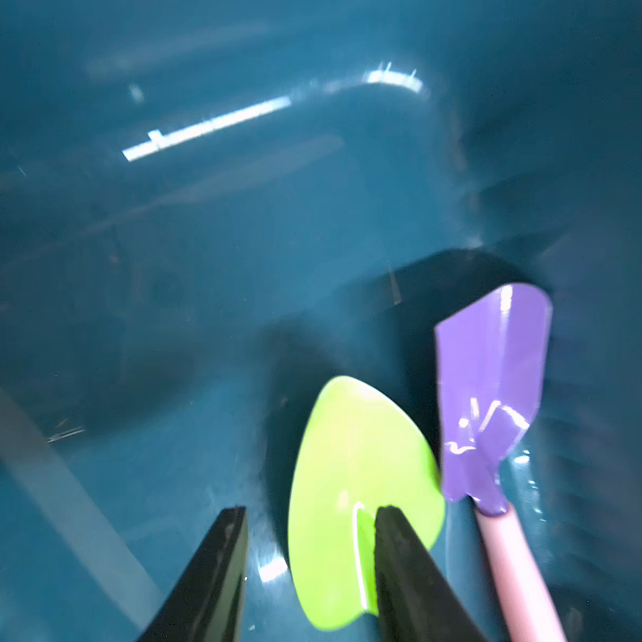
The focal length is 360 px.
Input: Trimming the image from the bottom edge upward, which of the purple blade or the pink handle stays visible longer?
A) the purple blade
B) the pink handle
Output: A
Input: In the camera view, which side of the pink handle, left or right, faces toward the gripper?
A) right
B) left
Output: B
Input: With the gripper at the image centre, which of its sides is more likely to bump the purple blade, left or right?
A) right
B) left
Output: A
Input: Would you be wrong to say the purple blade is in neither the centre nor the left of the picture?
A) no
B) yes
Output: A
